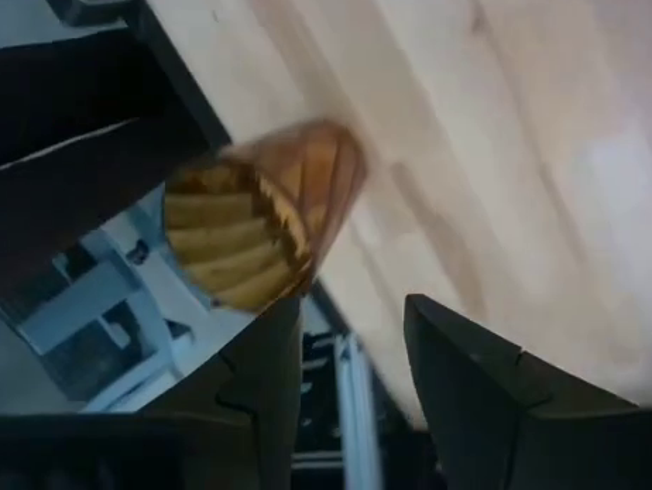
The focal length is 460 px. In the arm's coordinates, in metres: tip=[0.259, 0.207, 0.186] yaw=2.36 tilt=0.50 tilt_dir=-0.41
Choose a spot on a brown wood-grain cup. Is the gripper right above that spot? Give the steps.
Brown wood-grain cup: pixel (260, 236)
Spot straight below the gripper: (498, 112)
Gap right in the image ~ -0.108 m
Gap up in the image ~ -0.066 m
Image right, in the arm's axes = (cos(yaw), sin(yaw)) = (cos(2.36), sin(2.36)) = (-0.710, 0.704)
Image up, in the arm's axes = (-sin(yaw), cos(yaw)) = (-0.704, -0.710)
Move = gap right * image right + gap up * image up = -0.108 * (-0.710, 0.704) + (-0.066) * (-0.704, -0.710) = (0.123, -0.029) m
Goal = tip + move = (0.259, 0.207) + (0.123, -0.029) = (0.382, 0.178) m
Distance to move = sqrt(0.123**2 + (-0.029)**2) = 0.126 m
Lined up (within 0.02 m)? 0.126 >= 0.02, so no
